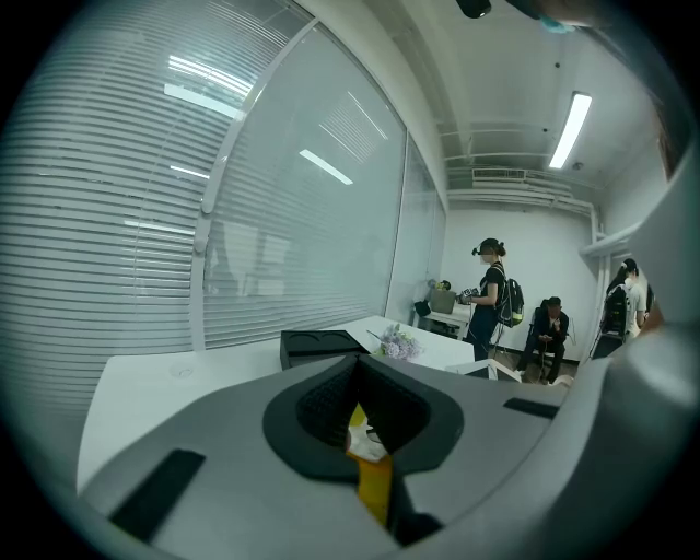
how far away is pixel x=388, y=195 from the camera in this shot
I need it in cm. It's 97.4 centimetres away.
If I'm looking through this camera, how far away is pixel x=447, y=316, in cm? I'd estimate 146.6 centimetres.
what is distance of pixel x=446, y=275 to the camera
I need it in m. It's about 2.744 metres away.
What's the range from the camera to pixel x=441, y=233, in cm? Somewhere near 242.9 centimetres.
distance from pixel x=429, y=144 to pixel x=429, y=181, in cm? About 45.9 centimetres, straight-line.
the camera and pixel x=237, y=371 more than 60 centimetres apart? no
